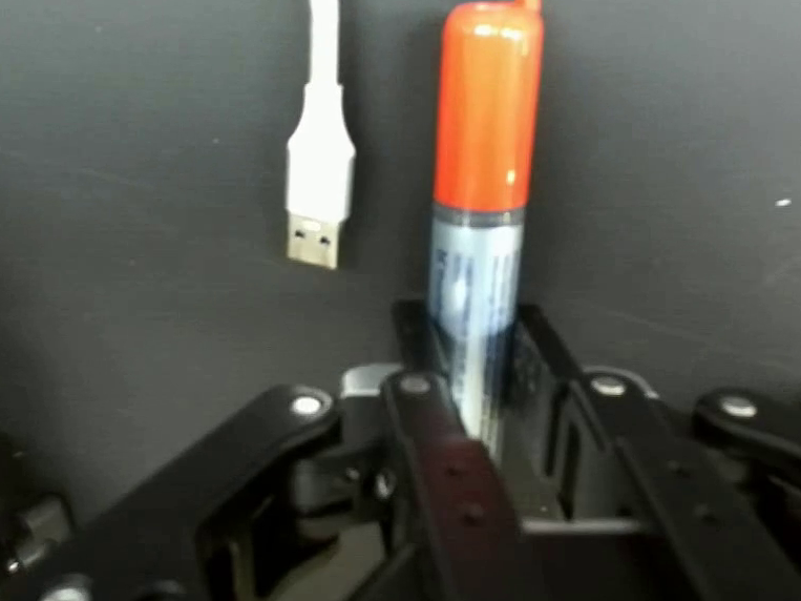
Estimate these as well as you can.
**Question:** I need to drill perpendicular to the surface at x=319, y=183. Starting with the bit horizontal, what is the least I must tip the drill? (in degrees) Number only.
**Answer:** 86

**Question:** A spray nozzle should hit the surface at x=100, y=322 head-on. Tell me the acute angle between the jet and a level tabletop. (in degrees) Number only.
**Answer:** 90

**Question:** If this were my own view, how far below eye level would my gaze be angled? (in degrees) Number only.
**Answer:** 64

